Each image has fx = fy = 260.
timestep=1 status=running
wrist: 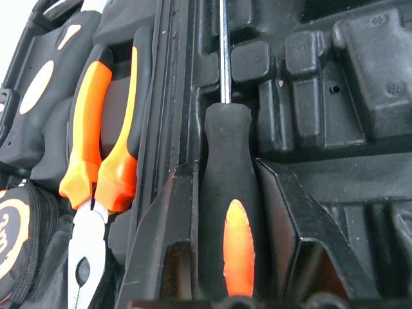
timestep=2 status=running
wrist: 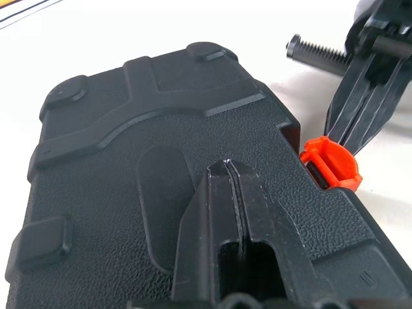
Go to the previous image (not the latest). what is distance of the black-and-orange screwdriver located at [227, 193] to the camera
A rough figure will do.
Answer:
3 in.
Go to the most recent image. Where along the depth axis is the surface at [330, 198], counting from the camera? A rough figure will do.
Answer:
4 in.
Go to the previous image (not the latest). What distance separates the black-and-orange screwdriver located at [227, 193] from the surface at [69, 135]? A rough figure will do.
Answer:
4 in.
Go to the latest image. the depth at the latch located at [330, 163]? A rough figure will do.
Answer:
4 in.
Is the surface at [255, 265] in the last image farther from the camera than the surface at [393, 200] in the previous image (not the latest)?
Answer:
No.
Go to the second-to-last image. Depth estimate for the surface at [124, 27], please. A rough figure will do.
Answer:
6 in.
